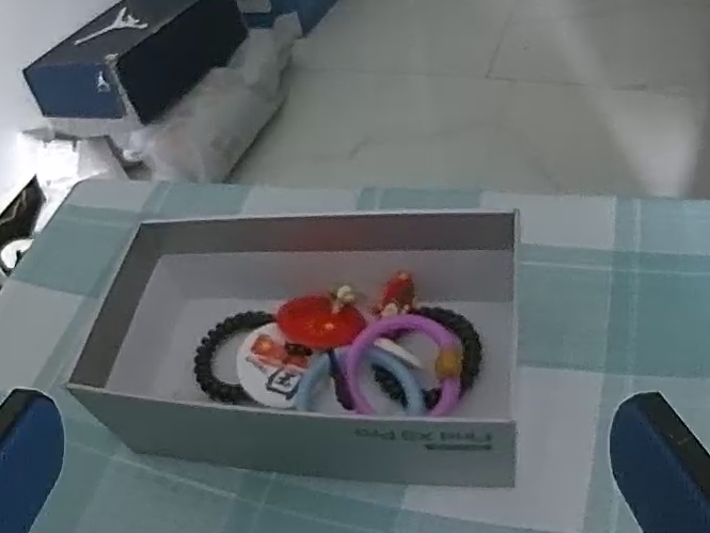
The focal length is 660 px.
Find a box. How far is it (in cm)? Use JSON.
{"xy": [183, 276], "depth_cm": 33.8}
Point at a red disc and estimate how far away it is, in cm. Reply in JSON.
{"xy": [313, 319], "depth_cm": 30.7}
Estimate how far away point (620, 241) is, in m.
0.315
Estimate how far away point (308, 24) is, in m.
1.457
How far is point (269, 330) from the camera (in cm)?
30.8
